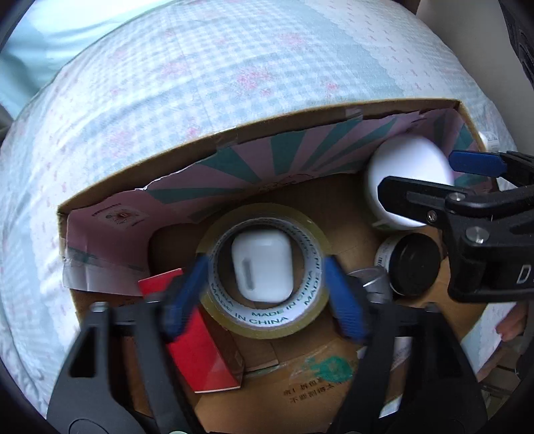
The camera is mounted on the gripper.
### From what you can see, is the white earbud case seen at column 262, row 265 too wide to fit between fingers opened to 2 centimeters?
yes

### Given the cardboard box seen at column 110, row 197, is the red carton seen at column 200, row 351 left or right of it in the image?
right

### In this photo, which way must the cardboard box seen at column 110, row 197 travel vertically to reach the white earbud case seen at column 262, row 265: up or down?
down

